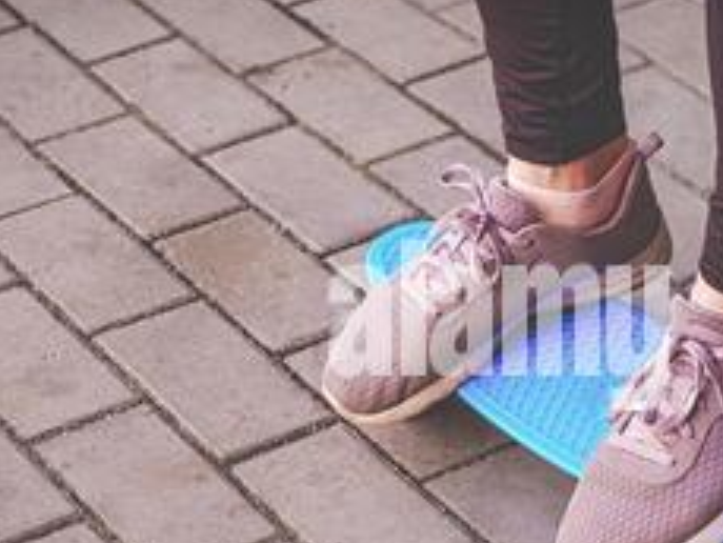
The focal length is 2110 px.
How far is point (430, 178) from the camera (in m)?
3.17
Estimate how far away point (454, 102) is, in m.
3.32
